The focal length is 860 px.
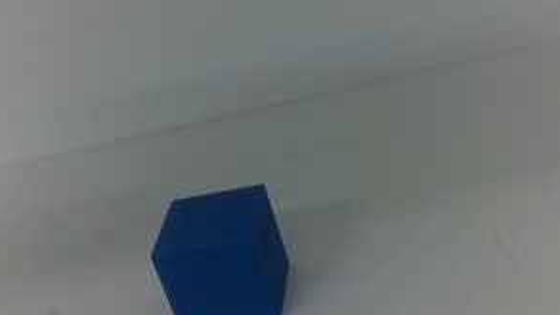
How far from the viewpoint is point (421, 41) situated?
633 millimetres

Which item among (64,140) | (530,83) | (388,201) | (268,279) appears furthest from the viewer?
(64,140)

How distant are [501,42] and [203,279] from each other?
332 mm

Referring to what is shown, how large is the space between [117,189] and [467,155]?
23.7 cm

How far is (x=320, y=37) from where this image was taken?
2.081 ft

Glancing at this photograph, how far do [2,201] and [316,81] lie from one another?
243 mm

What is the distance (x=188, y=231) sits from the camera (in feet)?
1.357

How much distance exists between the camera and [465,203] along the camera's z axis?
47.4 cm

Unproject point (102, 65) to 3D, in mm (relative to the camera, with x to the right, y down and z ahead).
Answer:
(-133, -69, 650)

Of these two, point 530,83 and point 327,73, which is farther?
point 327,73

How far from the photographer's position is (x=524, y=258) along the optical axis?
1.382 ft

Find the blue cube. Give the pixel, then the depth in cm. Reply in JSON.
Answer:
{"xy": [218, 260], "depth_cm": 40.0}

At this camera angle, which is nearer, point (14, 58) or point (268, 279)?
point (268, 279)

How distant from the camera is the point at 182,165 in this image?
0.601m

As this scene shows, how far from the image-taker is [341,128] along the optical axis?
0.590 m

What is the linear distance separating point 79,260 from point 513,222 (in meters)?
0.255

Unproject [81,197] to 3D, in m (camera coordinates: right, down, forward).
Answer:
(-0.136, 0.028, 0.597)

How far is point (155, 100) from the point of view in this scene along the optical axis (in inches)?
26.13
